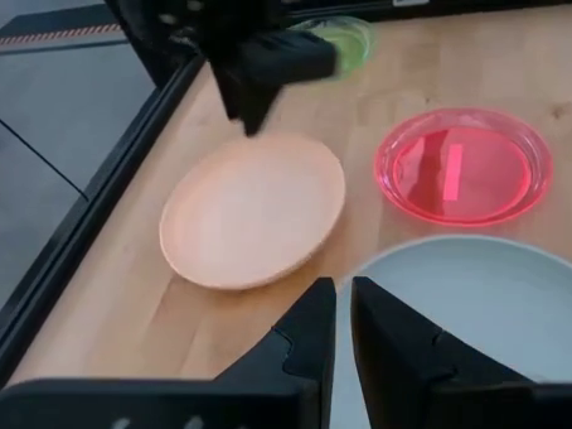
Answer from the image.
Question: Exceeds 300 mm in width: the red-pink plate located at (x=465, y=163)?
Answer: No.

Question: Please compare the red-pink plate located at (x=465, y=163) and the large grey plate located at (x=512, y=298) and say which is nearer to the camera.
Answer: The large grey plate is closest.

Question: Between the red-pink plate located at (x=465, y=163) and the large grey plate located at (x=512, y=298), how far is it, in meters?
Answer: Straight line: 0.151 m.

